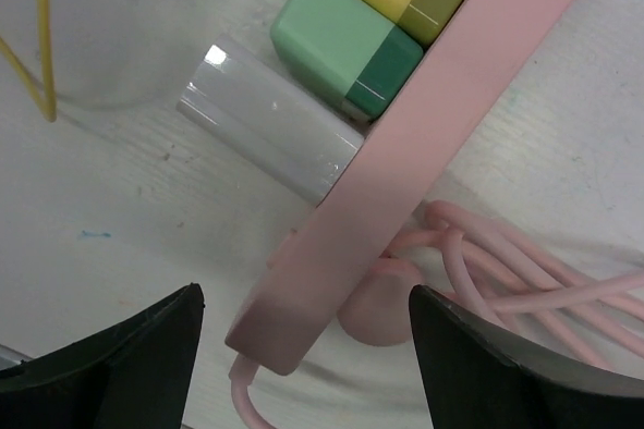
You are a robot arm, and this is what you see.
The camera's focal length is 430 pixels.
- Report fingertip-to-green USB cube range. I need it in cm. Answer in JSON.
- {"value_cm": 8.0}
- Project the fingertip-to-pink power strip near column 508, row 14 vector onto the approach axis: how long is it, in cm? Answer in JSON.
- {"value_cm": 5.4}
